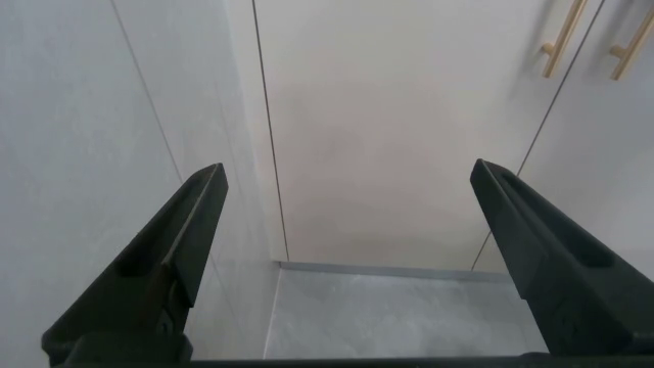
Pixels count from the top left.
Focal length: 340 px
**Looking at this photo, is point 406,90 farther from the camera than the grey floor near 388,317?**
Nope

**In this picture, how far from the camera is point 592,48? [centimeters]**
38.4 centimeters

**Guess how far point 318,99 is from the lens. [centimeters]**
44.3 centimeters

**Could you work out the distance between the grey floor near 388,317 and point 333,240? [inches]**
8.7 inches

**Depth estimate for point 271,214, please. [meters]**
0.600 meters

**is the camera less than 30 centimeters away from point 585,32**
Nope

